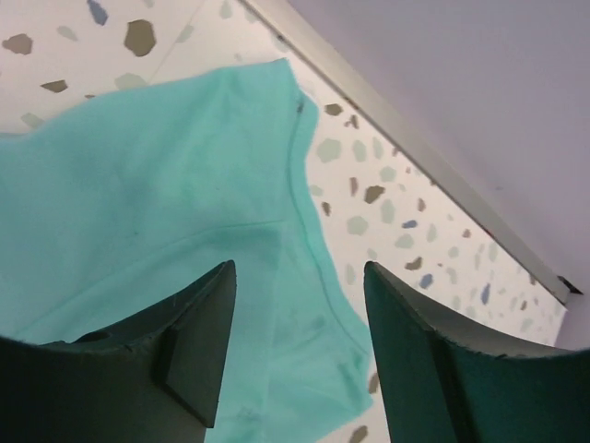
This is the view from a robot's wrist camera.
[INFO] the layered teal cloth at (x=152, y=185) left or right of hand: Left.
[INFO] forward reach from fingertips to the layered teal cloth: 59 mm.
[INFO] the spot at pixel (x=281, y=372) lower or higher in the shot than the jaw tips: Lower.
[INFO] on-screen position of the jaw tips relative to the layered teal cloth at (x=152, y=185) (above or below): Below.
